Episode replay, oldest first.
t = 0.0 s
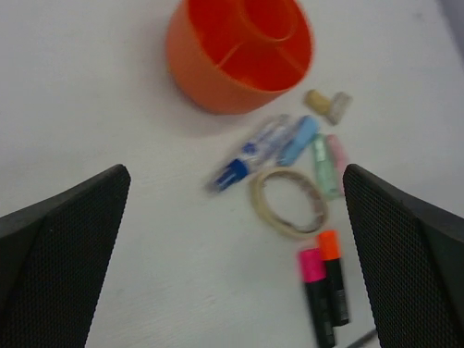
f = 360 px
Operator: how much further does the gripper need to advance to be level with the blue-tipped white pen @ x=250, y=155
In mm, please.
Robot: About 168 millimetres
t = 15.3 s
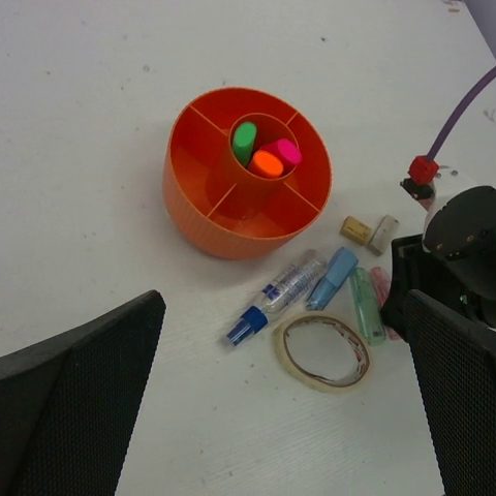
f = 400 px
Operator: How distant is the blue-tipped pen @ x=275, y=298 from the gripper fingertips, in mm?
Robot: About 251 millimetres
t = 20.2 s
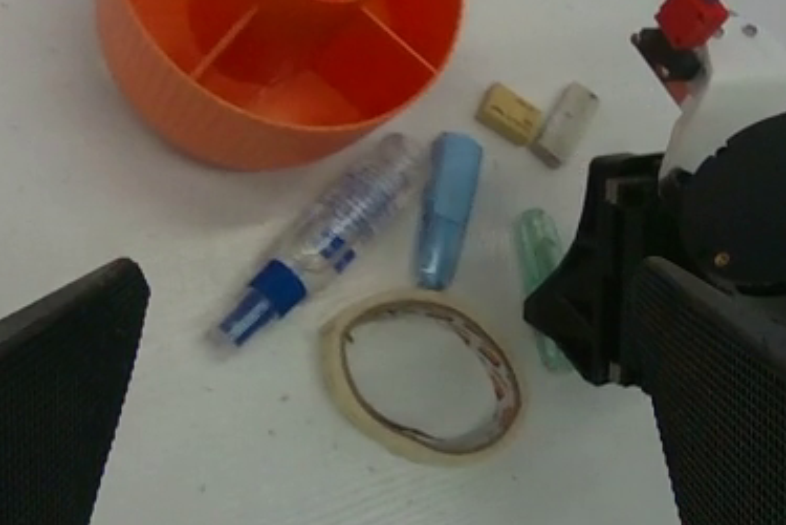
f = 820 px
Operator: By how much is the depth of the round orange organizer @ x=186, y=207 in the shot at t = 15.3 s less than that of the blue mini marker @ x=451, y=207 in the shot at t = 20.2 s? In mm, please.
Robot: 88 millimetres
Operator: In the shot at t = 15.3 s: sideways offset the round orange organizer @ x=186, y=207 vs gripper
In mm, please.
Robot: Left by 85 millimetres
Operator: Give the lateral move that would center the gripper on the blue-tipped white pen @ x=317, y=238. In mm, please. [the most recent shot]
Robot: Left by 40 millimetres
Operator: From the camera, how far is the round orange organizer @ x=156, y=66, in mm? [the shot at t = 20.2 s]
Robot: About 304 millimetres
